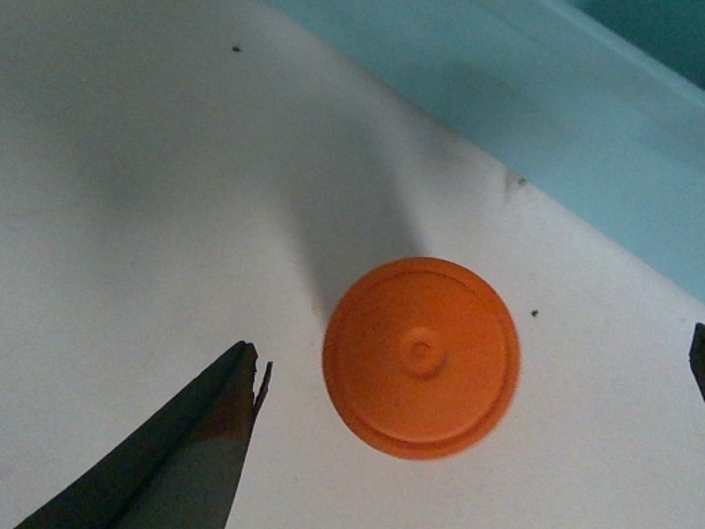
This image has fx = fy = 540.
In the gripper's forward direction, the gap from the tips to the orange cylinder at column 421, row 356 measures 1.6 centimetres.
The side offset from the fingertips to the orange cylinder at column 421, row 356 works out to 0.5 centimetres to the left.
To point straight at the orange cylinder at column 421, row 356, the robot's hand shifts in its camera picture down.
